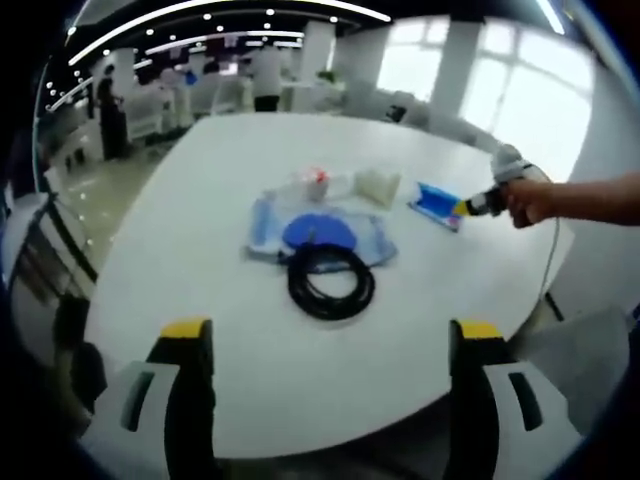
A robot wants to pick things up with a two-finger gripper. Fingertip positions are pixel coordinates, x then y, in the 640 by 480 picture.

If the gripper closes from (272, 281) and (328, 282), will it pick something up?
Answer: Yes

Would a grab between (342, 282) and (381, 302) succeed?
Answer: Yes

